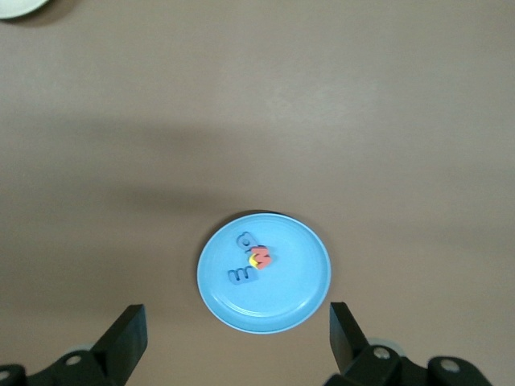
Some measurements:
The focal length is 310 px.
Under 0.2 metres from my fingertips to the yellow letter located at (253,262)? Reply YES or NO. NO.
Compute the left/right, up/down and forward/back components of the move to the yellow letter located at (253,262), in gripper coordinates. Right 0.004 metres; down 0.078 metres; forward 0.299 metres.
